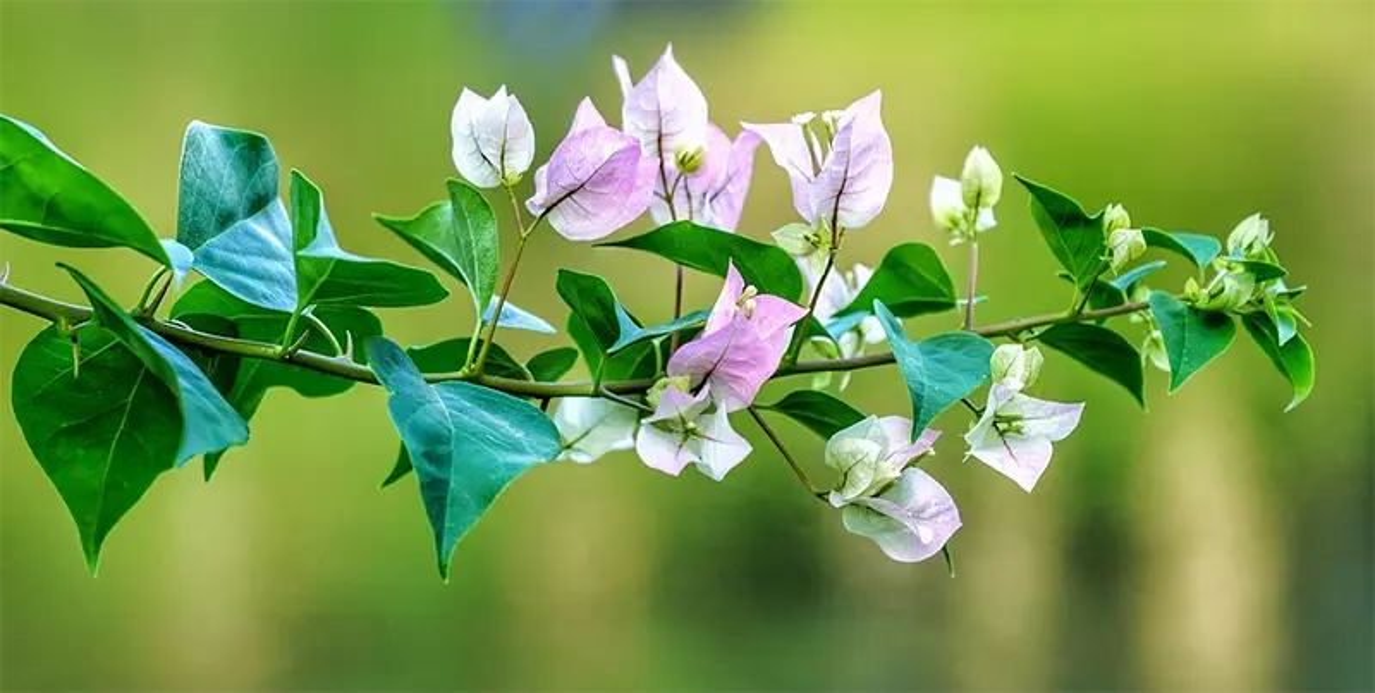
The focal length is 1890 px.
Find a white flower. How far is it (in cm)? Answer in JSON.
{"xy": [1020, 434], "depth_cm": 53.8}
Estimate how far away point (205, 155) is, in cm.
51.4
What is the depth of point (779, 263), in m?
0.531
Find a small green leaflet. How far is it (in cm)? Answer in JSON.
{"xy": [116, 413], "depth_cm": 47.9}
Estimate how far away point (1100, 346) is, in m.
0.584
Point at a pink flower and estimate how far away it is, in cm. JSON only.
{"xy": [738, 344], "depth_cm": 49.7}
